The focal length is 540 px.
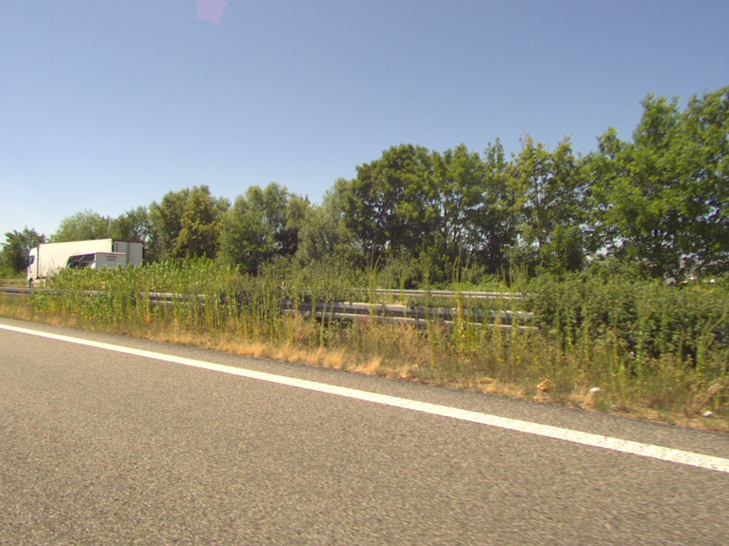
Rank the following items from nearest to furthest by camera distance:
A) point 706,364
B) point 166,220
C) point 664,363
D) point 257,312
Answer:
point 706,364 < point 664,363 < point 257,312 < point 166,220

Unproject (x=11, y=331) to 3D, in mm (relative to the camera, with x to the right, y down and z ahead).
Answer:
(-8474, 1361, 12444)

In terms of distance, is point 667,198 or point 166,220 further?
point 166,220

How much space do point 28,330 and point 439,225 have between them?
1013 inches

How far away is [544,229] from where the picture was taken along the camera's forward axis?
31.7 m

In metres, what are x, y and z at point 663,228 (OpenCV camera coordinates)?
(14.17, -2.06, 26.65)

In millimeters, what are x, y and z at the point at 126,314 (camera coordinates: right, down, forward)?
(-5989, 1010, 13216)

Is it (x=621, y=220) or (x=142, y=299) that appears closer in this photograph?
(x=142, y=299)

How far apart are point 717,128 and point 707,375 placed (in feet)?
80.5

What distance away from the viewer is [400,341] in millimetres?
8486

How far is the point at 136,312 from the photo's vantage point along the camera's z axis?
1305 centimetres

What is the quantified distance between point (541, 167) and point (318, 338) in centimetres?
2656

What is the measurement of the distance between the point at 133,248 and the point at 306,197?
16.0 meters

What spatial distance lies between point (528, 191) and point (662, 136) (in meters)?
7.18

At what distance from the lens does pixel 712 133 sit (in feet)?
84.7

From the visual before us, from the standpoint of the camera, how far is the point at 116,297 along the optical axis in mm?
13879

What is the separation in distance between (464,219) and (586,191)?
720 cm

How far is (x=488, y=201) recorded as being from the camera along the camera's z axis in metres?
34.2

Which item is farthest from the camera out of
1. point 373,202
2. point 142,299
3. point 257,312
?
point 373,202

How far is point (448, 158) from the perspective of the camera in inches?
1413

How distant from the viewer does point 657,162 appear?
90.5 feet

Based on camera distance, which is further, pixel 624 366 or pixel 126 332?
pixel 126 332

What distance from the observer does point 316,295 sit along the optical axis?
391 inches
